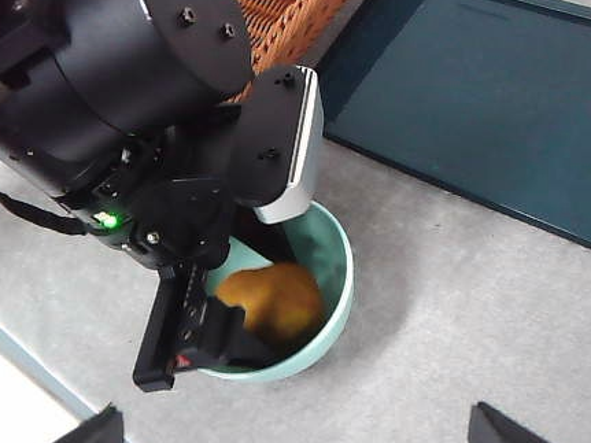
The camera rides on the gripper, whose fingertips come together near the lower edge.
side shift to align with the dark tray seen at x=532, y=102: Right by 6.2 inches
approach-axis distance from the gripper tips to the dark tray: 12.6 inches
EE vertical move in image to aim at the dark tray: Up
